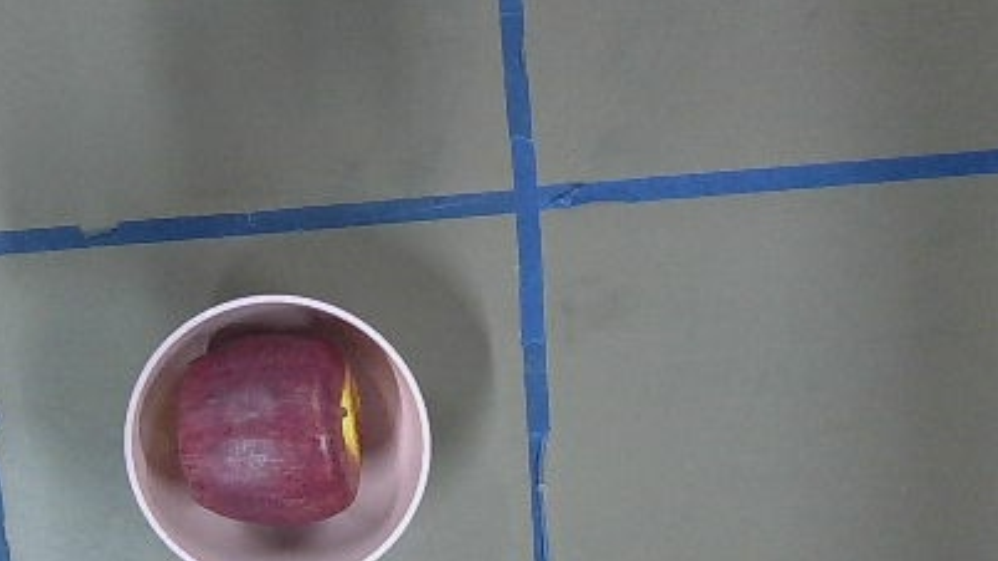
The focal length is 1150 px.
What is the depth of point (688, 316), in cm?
49.3
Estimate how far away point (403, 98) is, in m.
0.48
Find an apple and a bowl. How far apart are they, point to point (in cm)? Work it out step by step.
Apple: pixel (269, 440), depth ≈ 43.6 cm
Bowl: pixel (281, 559), depth ≈ 47.2 cm
Offset across the image ≈ 5.2 cm
Depth offset = 47.2 − 43.6 = 3.6 cm
Total distance = √(offset across the image² + depth offset²) = √(5.2² + 3.6²) = 6.3 cm
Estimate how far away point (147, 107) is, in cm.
47.9
